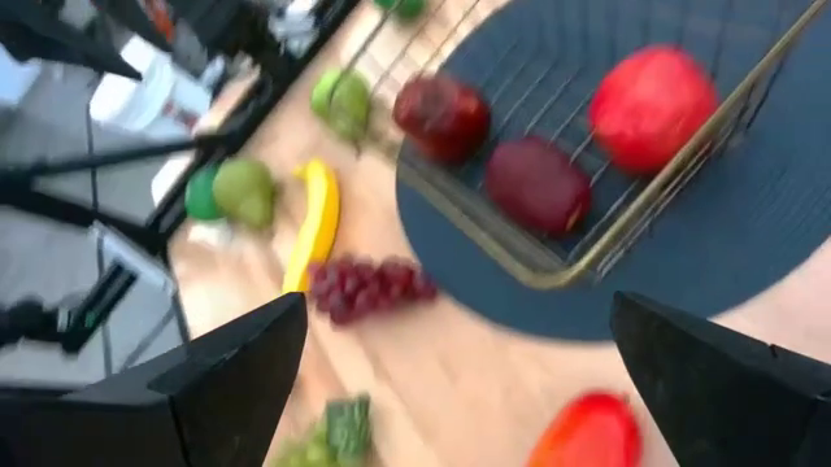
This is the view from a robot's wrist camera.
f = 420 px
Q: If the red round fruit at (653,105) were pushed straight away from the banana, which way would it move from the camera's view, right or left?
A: right
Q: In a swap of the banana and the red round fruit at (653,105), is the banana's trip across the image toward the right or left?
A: right
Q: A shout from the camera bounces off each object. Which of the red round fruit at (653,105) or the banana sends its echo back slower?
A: the banana
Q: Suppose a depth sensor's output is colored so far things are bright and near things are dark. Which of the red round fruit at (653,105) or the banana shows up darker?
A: the red round fruit
